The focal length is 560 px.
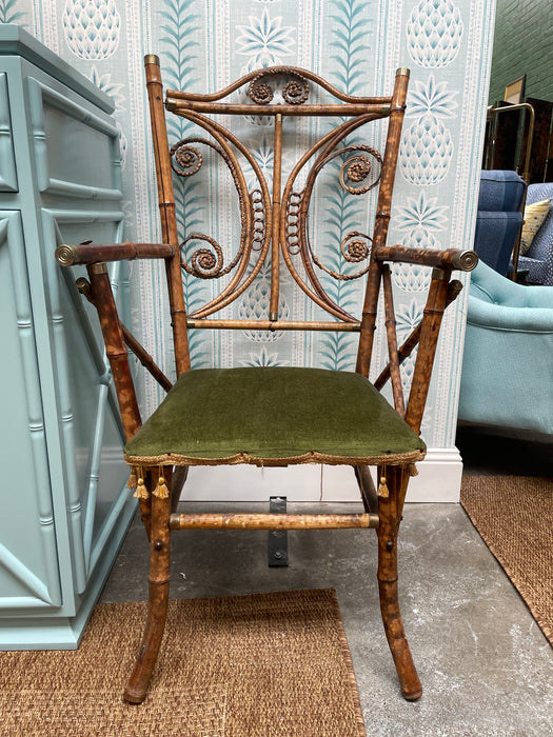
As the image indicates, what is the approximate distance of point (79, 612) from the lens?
118cm

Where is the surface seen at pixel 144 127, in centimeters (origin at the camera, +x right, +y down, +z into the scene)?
(-35, -64, 150)

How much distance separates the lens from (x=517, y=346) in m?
1.72

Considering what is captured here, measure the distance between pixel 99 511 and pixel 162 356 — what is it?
512 millimetres

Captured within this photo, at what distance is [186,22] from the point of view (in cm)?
144

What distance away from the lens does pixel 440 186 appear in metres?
1.55

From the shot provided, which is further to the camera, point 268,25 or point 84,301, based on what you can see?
point 268,25

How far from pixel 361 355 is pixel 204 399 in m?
0.48

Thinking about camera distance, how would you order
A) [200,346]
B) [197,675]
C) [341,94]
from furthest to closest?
[200,346], [341,94], [197,675]

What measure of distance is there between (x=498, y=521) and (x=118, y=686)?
1119mm

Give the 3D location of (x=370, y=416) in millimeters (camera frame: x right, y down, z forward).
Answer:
(166, 85, 1001)

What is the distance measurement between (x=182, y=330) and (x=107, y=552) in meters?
0.58

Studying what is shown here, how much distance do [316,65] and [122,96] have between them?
0.51 m

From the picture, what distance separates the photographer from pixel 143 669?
3.33 feet

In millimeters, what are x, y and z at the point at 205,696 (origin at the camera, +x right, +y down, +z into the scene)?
(-128, 596, 1026)

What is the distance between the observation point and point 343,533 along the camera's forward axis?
160 cm

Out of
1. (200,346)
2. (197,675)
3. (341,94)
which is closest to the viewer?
(197,675)

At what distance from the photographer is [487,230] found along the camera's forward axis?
2207mm

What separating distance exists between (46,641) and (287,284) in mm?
1039

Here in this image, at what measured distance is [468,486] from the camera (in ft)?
6.08

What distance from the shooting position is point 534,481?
1901 millimetres

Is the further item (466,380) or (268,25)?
(466,380)

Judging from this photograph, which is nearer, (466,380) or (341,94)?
(341,94)
